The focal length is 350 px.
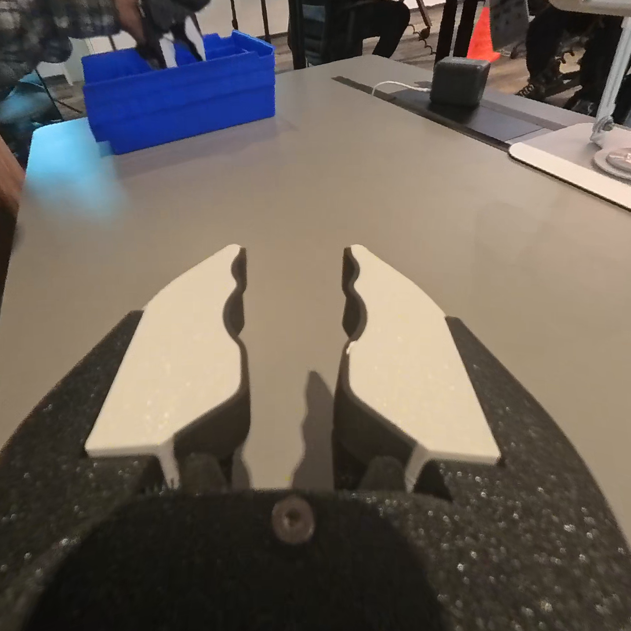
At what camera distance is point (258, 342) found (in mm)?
267

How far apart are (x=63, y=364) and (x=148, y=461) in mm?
256

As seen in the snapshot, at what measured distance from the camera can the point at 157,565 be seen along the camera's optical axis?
4.8 cm

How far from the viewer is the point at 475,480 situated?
63 mm

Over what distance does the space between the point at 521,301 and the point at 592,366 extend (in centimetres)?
6.1

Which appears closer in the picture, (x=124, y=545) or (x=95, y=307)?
(x=124, y=545)

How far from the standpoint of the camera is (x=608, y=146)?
16.87 inches

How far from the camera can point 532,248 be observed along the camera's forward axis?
12.72 inches

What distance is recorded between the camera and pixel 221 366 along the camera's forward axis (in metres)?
0.078

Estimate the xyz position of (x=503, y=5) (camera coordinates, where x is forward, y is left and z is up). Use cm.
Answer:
(215.7, -121.9, 203.0)

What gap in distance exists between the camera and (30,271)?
0.331 metres

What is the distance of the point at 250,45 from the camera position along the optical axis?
56.5 cm

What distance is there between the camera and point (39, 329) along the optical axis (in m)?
0.282

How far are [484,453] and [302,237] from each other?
0.992ft

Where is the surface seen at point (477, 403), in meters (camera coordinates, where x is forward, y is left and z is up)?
(0.075, -0.032, -0.017)

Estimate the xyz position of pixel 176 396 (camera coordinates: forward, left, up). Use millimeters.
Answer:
(71, 28, -15)

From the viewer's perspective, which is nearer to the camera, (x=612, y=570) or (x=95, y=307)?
(x=612, y=570)

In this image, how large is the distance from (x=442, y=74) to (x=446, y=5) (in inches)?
90.52

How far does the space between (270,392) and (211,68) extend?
48.1 centimetres

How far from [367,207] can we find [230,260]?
0.296 m
